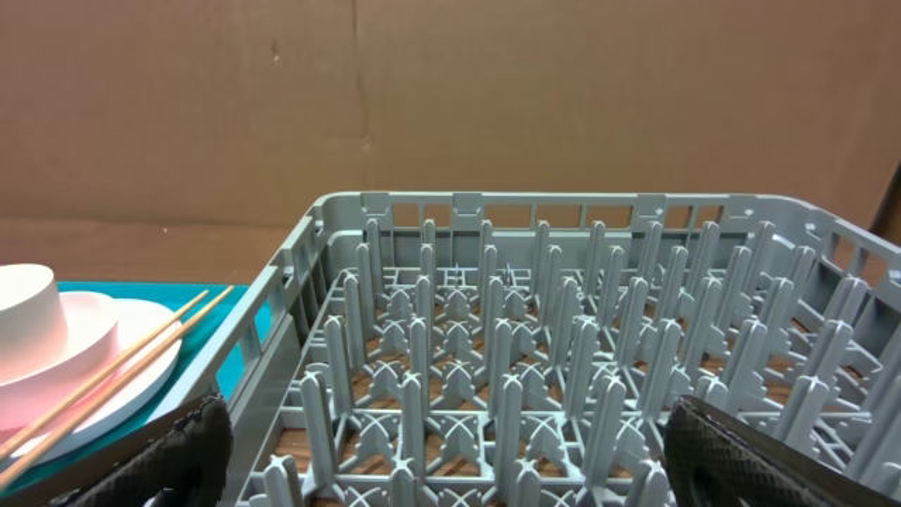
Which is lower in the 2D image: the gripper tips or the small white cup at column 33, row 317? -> the gripper tips
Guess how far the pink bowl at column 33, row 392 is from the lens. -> 0.288m
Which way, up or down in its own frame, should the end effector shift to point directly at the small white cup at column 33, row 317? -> down
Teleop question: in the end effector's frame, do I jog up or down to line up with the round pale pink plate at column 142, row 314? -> down
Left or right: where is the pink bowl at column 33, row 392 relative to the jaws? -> left
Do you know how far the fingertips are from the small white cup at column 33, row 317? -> 0.339m
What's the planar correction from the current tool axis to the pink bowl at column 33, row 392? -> 0.264m to the left, then 0.130m down
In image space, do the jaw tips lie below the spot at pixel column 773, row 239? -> yes
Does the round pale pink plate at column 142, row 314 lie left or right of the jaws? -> left
